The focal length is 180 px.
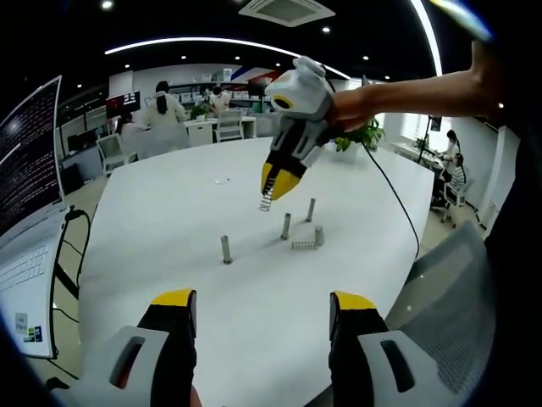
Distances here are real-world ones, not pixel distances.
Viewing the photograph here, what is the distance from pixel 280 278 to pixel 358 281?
5.60 inches

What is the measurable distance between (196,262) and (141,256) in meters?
0.129

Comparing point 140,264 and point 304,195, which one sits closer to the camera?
point 140,264

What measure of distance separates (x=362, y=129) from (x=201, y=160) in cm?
80.5

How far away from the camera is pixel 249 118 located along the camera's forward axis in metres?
2.899

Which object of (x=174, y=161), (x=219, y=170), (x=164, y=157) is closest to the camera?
(x=219, y=170)

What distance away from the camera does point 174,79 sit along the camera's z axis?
380.6 cm

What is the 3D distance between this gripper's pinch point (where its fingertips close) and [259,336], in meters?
0.136

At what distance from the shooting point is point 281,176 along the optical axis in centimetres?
23.8

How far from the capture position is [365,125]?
27.90 inches

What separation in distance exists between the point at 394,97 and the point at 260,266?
364mm

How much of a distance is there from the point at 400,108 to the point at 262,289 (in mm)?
370

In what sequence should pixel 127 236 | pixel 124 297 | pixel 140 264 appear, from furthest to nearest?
pixel 127 236
pixel 140 264
pixel 124 297

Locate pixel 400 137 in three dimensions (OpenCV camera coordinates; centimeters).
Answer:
(395.4, -217.7, 385.2)

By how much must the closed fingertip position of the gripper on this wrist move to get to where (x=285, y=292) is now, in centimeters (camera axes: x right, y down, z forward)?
(2.7, 6.8, 14.4)

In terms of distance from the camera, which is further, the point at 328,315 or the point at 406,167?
the point at 406,167

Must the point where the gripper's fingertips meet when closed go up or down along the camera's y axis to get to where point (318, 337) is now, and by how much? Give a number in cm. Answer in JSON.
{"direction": "down", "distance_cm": 11.4}

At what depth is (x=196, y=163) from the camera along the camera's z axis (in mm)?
756

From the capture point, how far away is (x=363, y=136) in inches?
29.63

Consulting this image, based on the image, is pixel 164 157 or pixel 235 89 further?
pixel 235 89

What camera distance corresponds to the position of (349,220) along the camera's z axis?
0.428 m

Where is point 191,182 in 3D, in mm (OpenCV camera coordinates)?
(-258, -100, 578)

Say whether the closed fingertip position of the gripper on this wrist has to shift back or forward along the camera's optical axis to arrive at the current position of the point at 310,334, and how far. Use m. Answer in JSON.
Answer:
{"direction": "forward", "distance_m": 0.083}

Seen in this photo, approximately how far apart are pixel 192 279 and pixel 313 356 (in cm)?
22.2

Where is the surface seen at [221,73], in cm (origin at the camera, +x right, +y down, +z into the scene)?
(-144.3, -445.4, 437.7)

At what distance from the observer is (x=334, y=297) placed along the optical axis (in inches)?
3.70

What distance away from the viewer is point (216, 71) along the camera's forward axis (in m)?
4.320
